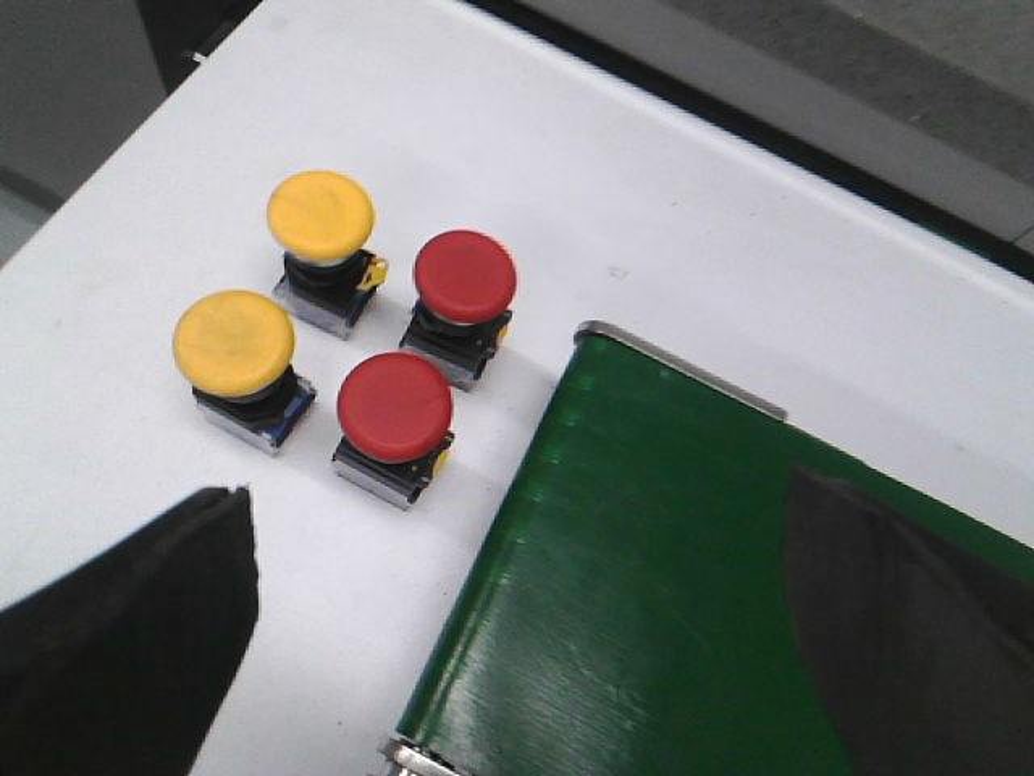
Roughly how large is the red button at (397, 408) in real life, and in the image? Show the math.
Actual size ≈ 3.7 cm
Edges: (338, 408), (451, 408)
Apparent size = 451 - 338 = 113 px
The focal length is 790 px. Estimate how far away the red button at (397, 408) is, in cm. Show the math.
Depth = focal length · actual size / apparent size = 790 · 3.7 / 113 = 25.9 cm
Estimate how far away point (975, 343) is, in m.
0.407
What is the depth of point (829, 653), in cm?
9.8
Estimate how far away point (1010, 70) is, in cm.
35.2
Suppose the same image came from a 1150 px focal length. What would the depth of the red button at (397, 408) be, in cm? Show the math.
Depth = focal length · actual size / apparent size = 1150 · 3.7 / 113 = 37.7 cm
